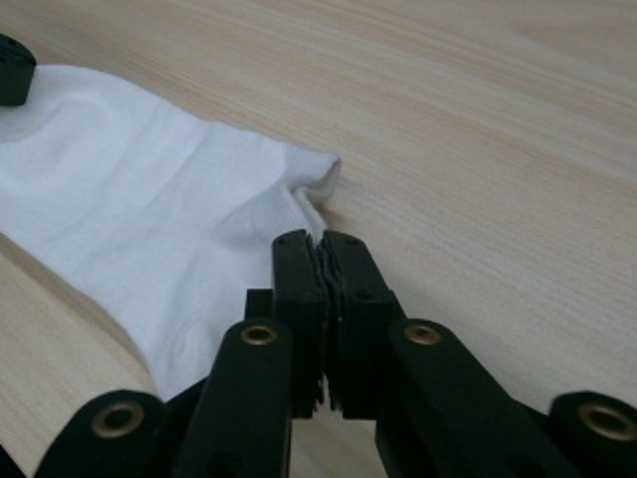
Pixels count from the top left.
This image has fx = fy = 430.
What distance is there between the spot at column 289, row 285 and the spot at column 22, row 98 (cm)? That's roughly 16.9 cm.
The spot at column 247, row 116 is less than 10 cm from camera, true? No.
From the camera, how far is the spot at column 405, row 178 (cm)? 16.2 cm from the camera.
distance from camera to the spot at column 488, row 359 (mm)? The depth is 132 mm.
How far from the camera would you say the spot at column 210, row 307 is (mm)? It's roughly 122 mm from the lens.
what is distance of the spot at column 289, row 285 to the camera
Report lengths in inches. It's about 3.2 in away.
